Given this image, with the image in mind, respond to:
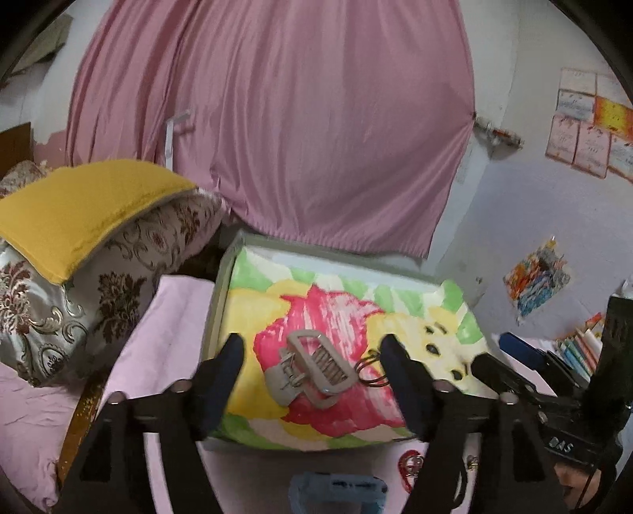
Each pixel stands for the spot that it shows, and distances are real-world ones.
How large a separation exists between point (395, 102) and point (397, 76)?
153mm

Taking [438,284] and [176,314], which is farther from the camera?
[438,284]

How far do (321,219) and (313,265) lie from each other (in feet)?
3.278

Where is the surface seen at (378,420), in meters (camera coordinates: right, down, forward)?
(0.052, 0.115, 0.163)

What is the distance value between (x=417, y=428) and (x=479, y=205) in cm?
157.7

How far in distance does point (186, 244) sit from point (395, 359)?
71.9 centimetres

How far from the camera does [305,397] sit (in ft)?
0.527

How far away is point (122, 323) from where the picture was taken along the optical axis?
1.237 ft

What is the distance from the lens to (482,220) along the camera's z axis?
1.168 meters

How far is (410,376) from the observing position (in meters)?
0.080

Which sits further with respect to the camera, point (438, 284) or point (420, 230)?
point (420, 230)

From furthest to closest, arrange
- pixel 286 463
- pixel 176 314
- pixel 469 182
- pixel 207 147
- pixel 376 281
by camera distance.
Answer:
pixel 469 182 > pixel 207 147 > pixel 376 281 > pixel 176 314 > pixel 286 463

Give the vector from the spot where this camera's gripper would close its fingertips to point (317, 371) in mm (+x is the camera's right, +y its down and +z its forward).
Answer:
(4, 32, 29)

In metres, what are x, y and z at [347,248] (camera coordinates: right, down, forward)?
(0.201, -0.155, 1.370)

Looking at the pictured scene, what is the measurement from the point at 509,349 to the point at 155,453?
0.308 meters

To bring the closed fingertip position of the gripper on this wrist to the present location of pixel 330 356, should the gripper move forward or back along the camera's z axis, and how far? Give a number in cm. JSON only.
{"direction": "forward", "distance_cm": 4.9}

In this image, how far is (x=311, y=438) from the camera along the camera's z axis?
127mm

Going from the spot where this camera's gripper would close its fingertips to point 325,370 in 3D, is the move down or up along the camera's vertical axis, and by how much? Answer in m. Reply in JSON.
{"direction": "down", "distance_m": 0.034}

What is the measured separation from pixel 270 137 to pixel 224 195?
1.231 ft

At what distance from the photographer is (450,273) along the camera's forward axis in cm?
138.9

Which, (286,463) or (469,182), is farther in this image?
(469,182)

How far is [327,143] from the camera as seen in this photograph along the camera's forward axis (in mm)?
1052

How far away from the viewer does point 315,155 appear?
42.94 inches

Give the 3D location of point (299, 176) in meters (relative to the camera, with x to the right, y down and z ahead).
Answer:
(-0.067, -0.499, 1.152)

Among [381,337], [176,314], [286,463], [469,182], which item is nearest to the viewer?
[286,463]

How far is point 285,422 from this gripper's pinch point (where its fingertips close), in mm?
68

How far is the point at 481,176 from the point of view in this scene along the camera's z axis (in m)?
1.168
